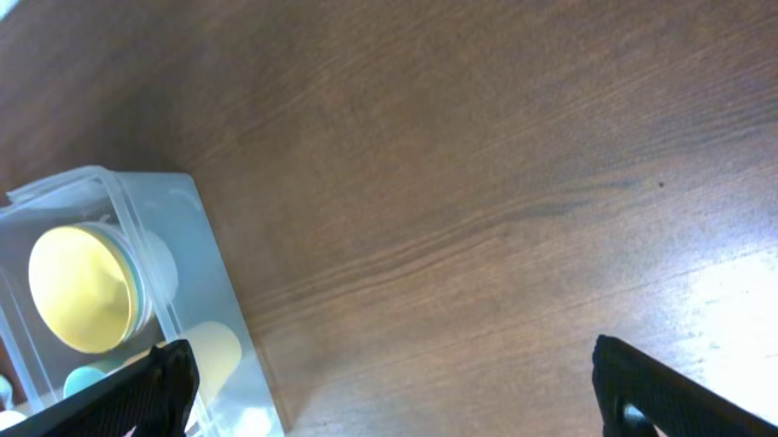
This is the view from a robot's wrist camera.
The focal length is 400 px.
Moving straight along its axis, the tool tip reaches the level of the container at <141, 205> after 21.1cm.
Relative to my fingers, the container at <141, 205> is on my left.
The approach depth from the fingertips to the yellow bowl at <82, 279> is about 22.6cm.
Horizontally, the yellow bowl is offset from the gripper to the left.
